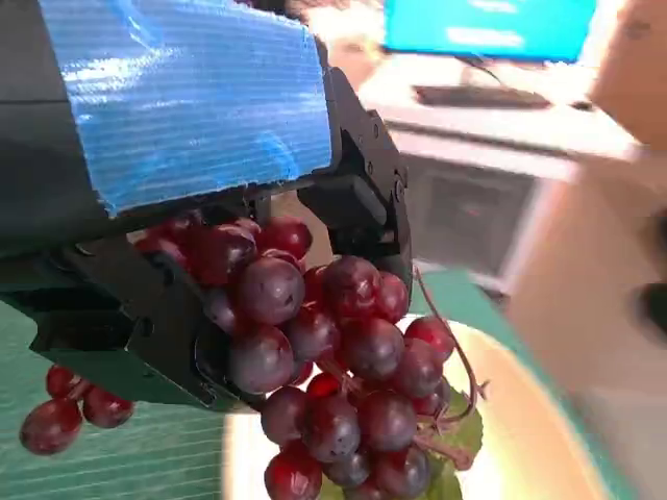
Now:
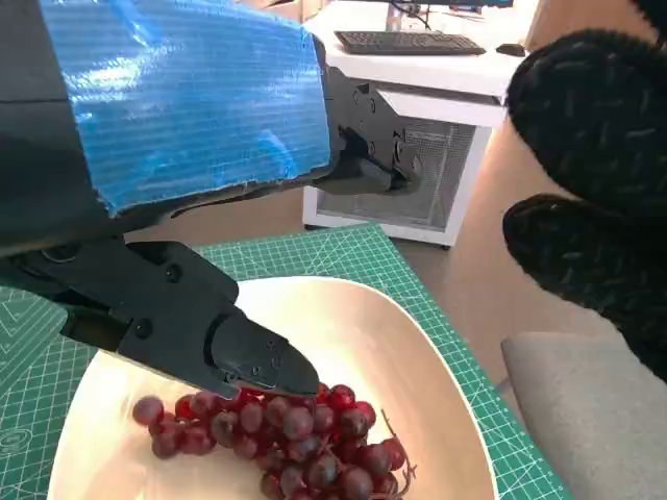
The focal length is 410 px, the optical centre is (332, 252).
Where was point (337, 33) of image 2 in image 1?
[411, 86]
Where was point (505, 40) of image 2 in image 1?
[575, 96]
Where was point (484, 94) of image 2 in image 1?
[552, 146]
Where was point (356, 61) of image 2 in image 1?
[430, 113]
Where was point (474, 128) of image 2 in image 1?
[536, 180]
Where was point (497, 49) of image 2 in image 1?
[569, 105]
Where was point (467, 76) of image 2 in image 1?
[539, 129]
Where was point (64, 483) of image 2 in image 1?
[239, 465]
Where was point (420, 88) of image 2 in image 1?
[490, 138]
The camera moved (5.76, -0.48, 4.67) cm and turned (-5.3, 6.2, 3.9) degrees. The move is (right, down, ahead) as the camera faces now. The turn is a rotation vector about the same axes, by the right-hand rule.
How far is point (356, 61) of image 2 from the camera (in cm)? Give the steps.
In image 1: (430, 113)
Lens distortion: small
Without the rotation = (430, 113) rotated by (5.3, -6.2, -3.9) degrees = (376, 67)
Parallax in x = 376 - 356 = 20 px
Pixels from centre = 376 - 332 = 44 px
Depth = (focal length * move right - pixels from centre * move ahead) / parallax = (410 * 5.76 - 44 * 4.67) / 20 = (2361.6 - 205.48) / 20 = 2156.12 / 20 = 107.8 cm
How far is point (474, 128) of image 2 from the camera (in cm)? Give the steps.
In image 1: (536, 180)
Lens distortion: small
Without the rotation = (536, 180) rotated by (5.3, -6.2, -3.9) degrees = (481, 132)
Parallax in x = 481 - 474 = 7 px, too small to triangulate
Estimated depth: about 142.4 cm
